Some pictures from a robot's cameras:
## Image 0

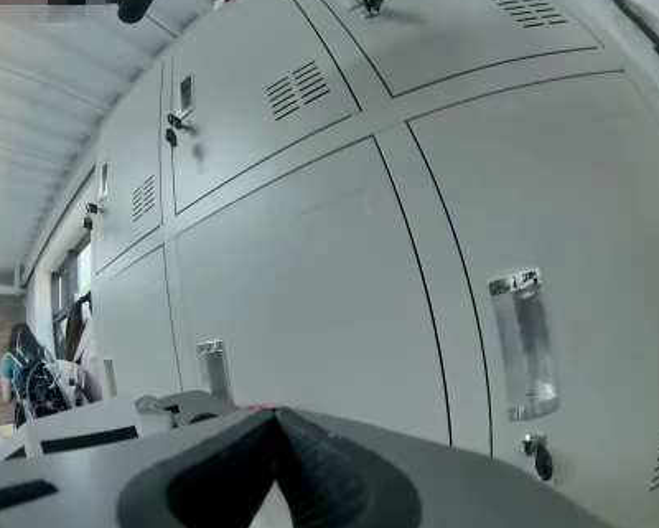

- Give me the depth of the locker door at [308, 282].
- 21.6 cm
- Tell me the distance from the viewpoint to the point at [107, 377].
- 31.4 cm
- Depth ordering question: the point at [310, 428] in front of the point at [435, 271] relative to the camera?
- yes
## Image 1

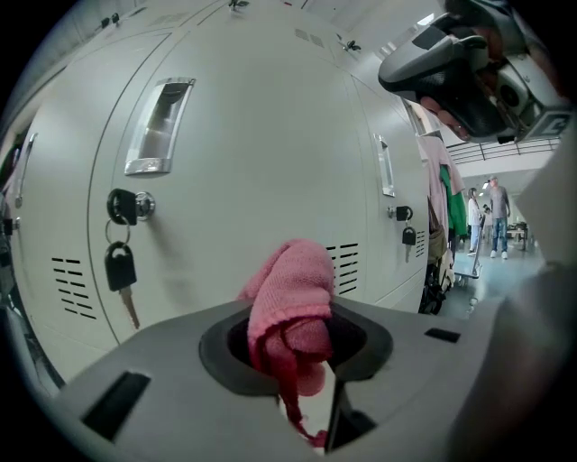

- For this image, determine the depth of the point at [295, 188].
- 11.8 cm
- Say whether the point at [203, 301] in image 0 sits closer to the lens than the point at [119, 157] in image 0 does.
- yes
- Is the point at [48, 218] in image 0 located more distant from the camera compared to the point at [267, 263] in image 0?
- yes
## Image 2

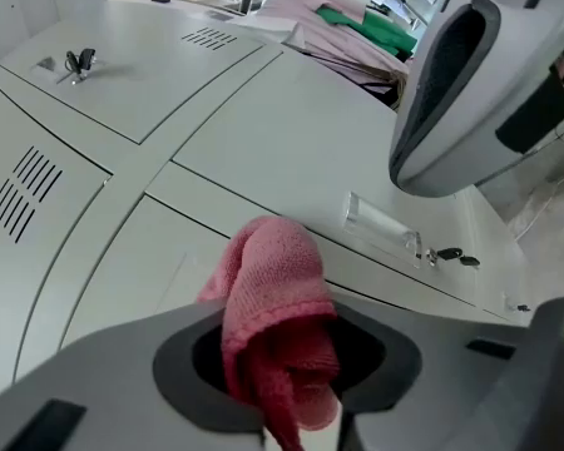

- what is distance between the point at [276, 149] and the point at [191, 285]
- 12.4 cm
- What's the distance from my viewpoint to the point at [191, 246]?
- 11.1 cm
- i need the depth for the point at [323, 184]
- 16.2 cm
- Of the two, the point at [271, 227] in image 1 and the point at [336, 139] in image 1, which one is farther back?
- the point at [336, 139] in image 1
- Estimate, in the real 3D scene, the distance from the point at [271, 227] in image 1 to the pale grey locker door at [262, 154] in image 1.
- 6.2 cm
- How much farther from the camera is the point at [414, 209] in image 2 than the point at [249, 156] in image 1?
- 9.8 cm
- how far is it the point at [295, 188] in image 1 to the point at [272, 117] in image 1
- 7.3 cm
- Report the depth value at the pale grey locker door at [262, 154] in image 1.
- 10.6 cm
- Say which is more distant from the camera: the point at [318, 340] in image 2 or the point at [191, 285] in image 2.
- the point at [191, 285] in image 2
